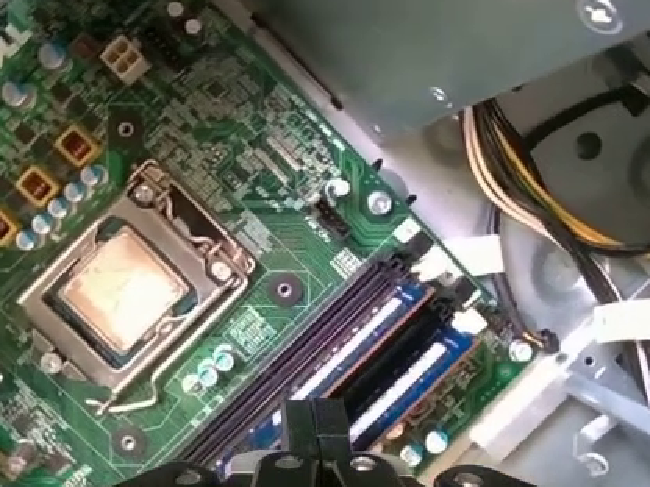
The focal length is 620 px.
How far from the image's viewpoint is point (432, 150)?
0.733ft

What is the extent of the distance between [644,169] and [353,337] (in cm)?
12.8

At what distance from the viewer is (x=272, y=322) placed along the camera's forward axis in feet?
0.686

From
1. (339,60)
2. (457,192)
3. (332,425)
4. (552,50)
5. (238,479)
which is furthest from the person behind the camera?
(457,192)

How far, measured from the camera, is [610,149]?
23.4 centimetres

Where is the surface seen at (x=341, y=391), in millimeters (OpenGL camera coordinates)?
(5, -46, -193)

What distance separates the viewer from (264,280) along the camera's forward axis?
0.208m

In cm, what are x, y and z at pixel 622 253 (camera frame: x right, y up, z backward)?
(10.0, -0.4, -21.9)

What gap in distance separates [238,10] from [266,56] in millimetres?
19

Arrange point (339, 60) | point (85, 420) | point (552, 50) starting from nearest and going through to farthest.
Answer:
point (552, 50) → point (339, 60) → point (85, 420)

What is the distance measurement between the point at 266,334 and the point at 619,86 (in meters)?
0.154

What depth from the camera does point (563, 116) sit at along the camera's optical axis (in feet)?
0.752

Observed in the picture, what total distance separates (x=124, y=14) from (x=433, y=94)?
0.361ft

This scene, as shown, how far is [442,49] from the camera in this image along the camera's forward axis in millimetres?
126

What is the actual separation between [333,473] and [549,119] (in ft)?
0.520

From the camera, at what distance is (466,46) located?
118 millimetres

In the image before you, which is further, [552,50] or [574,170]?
[574,170]

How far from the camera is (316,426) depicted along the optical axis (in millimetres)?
146

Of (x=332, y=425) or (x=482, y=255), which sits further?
(x=482, y=255)

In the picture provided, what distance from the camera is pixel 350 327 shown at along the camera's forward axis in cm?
20.7

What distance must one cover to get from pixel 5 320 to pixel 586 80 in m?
0.219

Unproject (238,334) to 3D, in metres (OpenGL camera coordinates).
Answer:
(-0.030, -0.031, -0.207)
